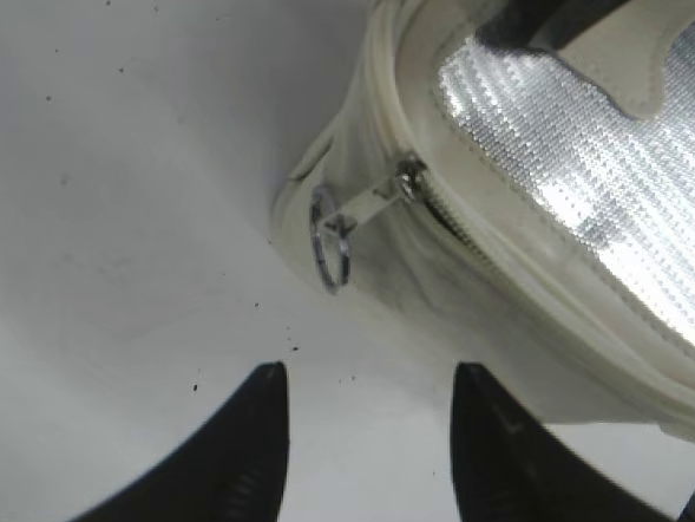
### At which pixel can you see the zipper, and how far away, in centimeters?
(448, 217), 13 centimeters

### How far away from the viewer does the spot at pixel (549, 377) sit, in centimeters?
16

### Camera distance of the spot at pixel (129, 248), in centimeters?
25

